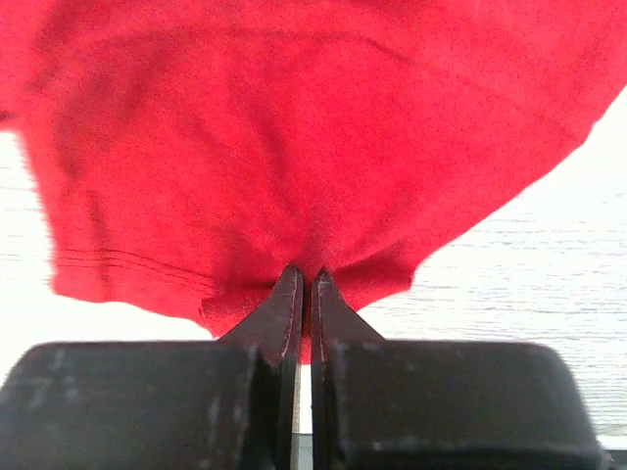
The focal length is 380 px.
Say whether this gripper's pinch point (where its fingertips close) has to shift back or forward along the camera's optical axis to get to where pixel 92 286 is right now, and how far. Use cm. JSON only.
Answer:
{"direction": "forward", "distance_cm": 2.1}

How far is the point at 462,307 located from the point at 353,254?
6.7 centimetres

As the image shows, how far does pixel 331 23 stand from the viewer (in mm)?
137

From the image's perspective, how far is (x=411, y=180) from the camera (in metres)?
0.158

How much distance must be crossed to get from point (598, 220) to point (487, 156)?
68 millimetres

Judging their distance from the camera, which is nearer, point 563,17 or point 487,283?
point 563,17

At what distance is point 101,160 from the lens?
0.151 m

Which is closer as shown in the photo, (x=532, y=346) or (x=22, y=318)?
(x=532, y=346)

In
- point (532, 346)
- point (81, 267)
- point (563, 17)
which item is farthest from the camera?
point (81, 267)

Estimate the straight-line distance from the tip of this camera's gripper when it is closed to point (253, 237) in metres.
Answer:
0.033

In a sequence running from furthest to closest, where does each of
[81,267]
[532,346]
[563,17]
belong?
[81,267]
[563,17]
[532,346]

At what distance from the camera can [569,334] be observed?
200mm

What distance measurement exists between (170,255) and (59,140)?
0.202ft

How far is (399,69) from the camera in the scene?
144 mm

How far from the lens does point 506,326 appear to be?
196mm

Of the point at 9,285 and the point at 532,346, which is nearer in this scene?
the point at 532,346

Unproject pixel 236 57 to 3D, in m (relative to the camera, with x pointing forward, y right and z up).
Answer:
(0.141, -0.029, 0.065)

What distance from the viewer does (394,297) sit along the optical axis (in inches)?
7.33

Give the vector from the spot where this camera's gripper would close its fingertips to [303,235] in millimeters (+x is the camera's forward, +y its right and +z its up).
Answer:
(13, -2, 18)

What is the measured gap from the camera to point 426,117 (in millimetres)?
150

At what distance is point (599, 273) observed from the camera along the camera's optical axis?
18.6cm

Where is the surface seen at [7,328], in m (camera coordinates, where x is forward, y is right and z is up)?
(0.184, -0.149, -0.046)

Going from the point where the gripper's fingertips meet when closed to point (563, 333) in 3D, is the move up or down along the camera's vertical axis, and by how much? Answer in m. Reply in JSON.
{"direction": "down", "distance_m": 0.034}

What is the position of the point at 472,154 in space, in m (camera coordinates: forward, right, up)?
(0.155, 0.064, 0.033)

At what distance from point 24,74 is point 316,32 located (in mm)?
108

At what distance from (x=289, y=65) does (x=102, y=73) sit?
69mm

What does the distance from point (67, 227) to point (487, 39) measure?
0.601 feet
